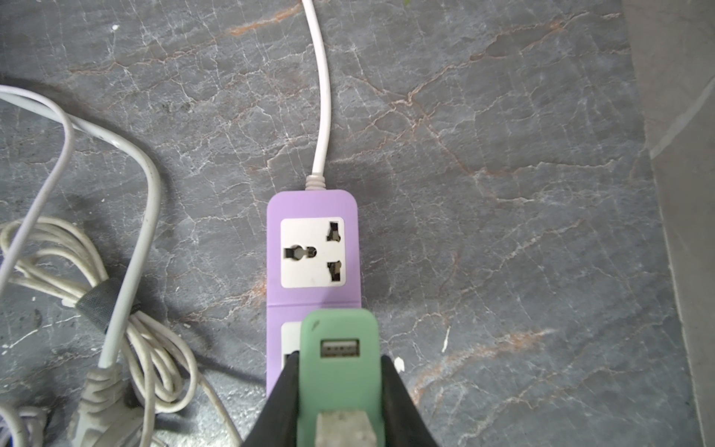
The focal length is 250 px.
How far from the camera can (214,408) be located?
5.95 inches

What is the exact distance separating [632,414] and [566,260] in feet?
0.309

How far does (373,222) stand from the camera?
164 millimetres

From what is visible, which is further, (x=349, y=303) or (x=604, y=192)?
(x=604, y=192)

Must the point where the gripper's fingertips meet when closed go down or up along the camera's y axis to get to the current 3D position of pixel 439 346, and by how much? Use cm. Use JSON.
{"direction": "down", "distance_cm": 2.1}

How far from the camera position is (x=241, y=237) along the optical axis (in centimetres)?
16.2

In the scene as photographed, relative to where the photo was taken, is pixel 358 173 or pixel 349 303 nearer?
pixel 349 303

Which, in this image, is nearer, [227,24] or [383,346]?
[383,346]

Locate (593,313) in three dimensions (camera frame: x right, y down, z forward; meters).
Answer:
(0.162, 0.054, 0.163)

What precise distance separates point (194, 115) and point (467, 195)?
0.630ft

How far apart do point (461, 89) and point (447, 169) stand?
5.6 centimetres

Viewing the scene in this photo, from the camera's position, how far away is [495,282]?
0.163 meters

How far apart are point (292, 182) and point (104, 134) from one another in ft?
0.398

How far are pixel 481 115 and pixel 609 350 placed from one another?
165mm

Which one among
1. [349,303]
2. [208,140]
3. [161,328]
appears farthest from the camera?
[208,140]

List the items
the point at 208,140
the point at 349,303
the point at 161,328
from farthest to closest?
the point at 208,140 → the point at 161,328 → the point at 349,303

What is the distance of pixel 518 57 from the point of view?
18.2cm

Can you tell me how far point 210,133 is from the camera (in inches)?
6.67

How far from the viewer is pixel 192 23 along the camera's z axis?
17.9 centimetres

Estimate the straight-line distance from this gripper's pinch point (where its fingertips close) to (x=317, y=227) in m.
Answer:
0.062

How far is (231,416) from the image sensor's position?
0.151 metres

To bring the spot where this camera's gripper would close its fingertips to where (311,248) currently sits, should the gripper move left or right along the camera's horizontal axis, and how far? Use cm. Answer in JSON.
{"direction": "left", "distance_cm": 1.8}

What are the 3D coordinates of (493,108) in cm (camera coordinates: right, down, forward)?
(10.6, -7.6, 17.7)

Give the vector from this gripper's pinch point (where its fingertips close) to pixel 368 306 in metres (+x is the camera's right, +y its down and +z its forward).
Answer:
(0.014, -0.002, 0.062)

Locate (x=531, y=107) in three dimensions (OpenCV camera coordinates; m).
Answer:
(0.133, -0.077, 0.178)

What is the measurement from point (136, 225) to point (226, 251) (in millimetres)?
60

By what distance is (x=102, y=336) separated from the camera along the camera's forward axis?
0.154 meters
